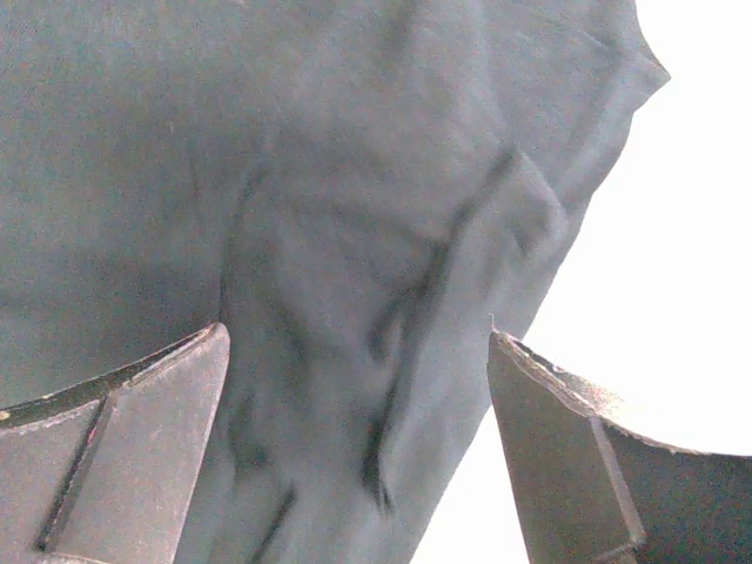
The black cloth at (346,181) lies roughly 2.8 inches from the fingertips.
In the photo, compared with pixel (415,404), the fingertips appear higher.
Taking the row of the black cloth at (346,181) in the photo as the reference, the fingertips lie below it.
